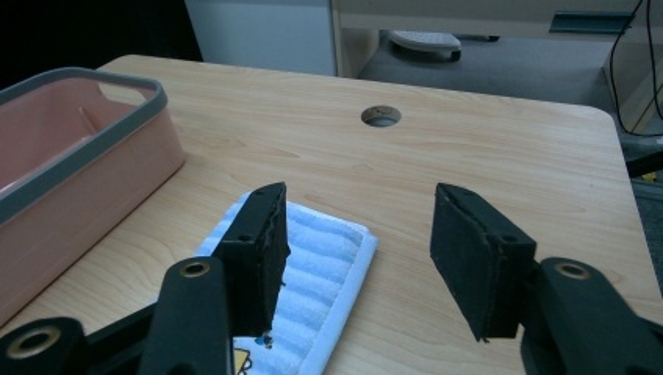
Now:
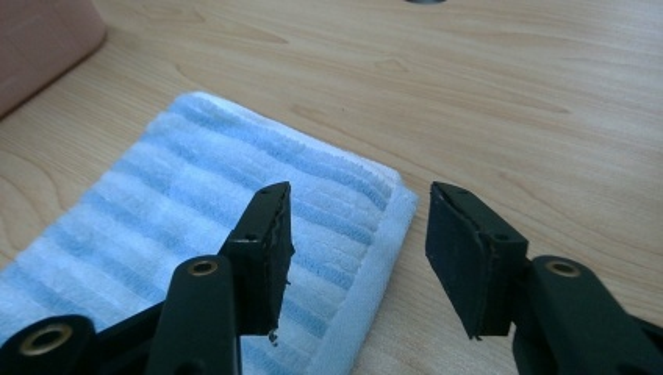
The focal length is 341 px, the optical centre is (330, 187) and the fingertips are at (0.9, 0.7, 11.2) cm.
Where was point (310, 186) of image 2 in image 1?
[319, 236]
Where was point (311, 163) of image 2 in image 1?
[319, 225]
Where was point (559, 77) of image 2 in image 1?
[462, 167]
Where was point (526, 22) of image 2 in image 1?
[442, 135]
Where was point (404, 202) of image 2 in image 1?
[370, 242]
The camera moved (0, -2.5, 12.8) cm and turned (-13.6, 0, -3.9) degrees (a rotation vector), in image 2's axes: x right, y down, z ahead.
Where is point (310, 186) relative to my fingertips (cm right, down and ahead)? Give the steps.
Match in image 1: (319, 236)
Lens distortion: small
Without the rotation = (319, 236) rotated by (13.6, 0, 3.9) degrees = (319, 154)
Disparity in y = 154 − 186 = -32 px
Pixels from centre = 154 − 187 = -33 px
Depth = (focal length × move down − pixels from centre × move ahead) ÷ disparity = (341 × (-2.5) − (-33) × 12.8) ÷ (-32) = (-852.5 − (-422.4)) ÷ (-32) = -430.1 ÷ (-32) = 13.4 cm
Right of the camera = (x − centre x) × depth ÷ focal length = (310 − 330) × 13.4 ÷ 341 = -0.8 cm
Down from the camera = (y − centre y) × depth ÷ focal length = (186 − 187) × 13.4 ÷ 341 = 0.0 cm
From the fingertips = (right, down, depth) − fingertips = (-0.8, 0.0, 13.4) − (0.9, 0.7, 11.2) = (-1.7, -0.7, 2.2) cm
If I closed now, would that point be between the fingertips? no
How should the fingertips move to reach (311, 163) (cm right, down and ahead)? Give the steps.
Match in image 1: (319, 225)
Lens distortion: small
Without the rotation = (319, 225) rotated by (13.6, 0, 3.9) degrees = (319, 143)
Disparity in y = 143 − 163 = -20 px
Pixels from centre = 143 − 187 = -44 px
Depth = (focal length × move down − pixels from centre × move ahead) ÷ disparity = (341 × (-2.5) − (-44) × 12.8) ÷ (-20) = (-852.5 − (-563.2)) ÷ (-20) = -289.3 ÷ (-20) = 14.5 cm
Right of the camera = (x − centre x) × depth ÷ focal length = (311 − 330) × 14.5 ÷ 341 = -0.8 cm
Down from the camera = (y − centre y) × depth ÷ focal length = (163 − 187) × 14.5 ÷ 341 = -1.0 cm
From the fingertips = (right, down, depth) − fingertips = (-0.8, -1.0, 14.5) − (0.9, 0.7, 11.2) = (-1.7, -1.7, 3.3) cm
If I closed now, would that point be between the fingertips? no
